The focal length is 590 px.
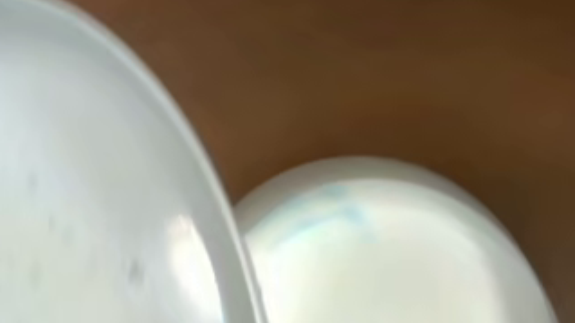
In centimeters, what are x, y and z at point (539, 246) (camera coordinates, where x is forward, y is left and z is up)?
(33.3, -14.3, -4.8)

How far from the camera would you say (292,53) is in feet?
1.22

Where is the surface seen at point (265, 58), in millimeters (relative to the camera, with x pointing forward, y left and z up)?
(370, 14, 65)

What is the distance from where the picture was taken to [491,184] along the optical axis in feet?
1.13

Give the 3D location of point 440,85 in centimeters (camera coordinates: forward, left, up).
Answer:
(36.3, -9.4, 4.7)

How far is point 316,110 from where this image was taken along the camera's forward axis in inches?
14.14

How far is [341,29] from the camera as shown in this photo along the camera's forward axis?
0.38 meters

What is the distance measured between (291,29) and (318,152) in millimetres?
84

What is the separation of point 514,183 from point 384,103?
8.9 cm

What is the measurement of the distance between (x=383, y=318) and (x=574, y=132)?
162mm

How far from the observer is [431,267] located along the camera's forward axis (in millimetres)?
319

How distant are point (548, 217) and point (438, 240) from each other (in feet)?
0.23

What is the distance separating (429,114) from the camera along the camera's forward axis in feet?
1.17

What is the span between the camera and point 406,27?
0.37m

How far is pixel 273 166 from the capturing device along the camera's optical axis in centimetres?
34.9

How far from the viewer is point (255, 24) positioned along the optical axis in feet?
1.24

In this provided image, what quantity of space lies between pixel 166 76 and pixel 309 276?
0.507 feet
